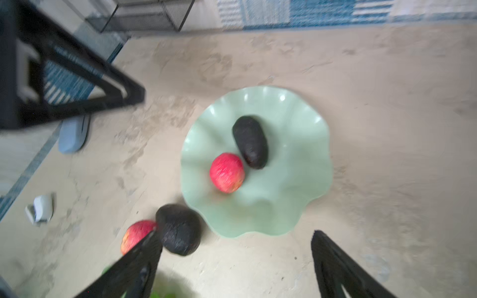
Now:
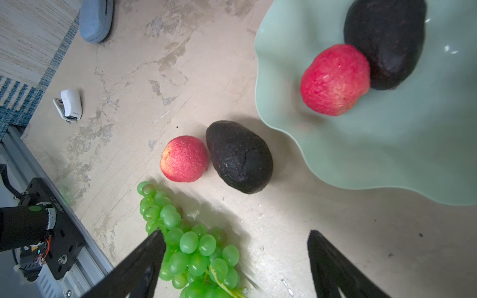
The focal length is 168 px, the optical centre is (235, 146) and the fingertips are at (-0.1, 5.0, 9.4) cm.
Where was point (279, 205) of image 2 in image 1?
[213, 260]
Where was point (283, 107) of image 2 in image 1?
[202, 190]
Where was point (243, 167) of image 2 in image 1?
[176, 237]
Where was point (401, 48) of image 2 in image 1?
[253, 150]
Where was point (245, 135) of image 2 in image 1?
[179, 214]
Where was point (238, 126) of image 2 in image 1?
[176, 208]
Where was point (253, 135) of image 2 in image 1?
[185, 212]
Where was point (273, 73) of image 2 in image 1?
[193, 170]
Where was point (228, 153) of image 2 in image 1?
[167, 229]
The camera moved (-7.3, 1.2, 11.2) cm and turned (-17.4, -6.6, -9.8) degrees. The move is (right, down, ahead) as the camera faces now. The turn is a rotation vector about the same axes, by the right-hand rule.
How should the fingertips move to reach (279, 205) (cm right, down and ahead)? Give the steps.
In image 1: (213, 260)
Lens distortion: small
Without the rotation = (213, 260) rotated by (17.4, 6.6, 9.8) degrees = (222, 193)
Shift in x = 222 − 279 = -57 px
Pixels from centre = 222 − 235 = -13 px
Depth = (focal length × move right − pixels from centre × move ahead) ÷ shift = (168 × (-7.3) − (-13) × 11.2) ÷ (-57) = (-1226.4 − (-145.6)) ÷ (-57) = -1080.8 ÷ (-57) = 19.0 cm
Right of the camera ≈ 4.9 cm
Down from the camera ≈ 6.2 cm
Offset = (right, down, depth) − fingertips = (4.9, 6.2, 19.0) − (-0.1, 5.0, 9.4) = (5.0, 1.2, 9.6) cm
Is that point where the fingertips would close? no
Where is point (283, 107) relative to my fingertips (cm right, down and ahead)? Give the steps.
In image 1: (202, 190)
Lens distortion: small
Without the rotation = (202, 190) rotated by (17.4, 6.6, 9.8) degrees = (220, 134)
Shift in x = 220 − 283 = -63 px
Pixels from centre = 220 − 235 = -15 px
Depth = (focal length × move right − pixels from centre × move ahead) ÷ shift = (168 × (-7.3) − (-15) × 11.2) ÷ (-63) = (-1226.4 − (-168)) ÷ (-63) = -1058.4 ÷ (-63) = 16.8 cm
Right of the camera ≈ 4.7 cm
Down from the camera ≈ -3.7 cm
Offset = (right, down, depth) − fingertips = (4.7, -3.7, 16.8) − (-0.1, 5.0, 9.4) = (4.8, -8.7, 7.4) cm
Is that point where the fingertips would close? no
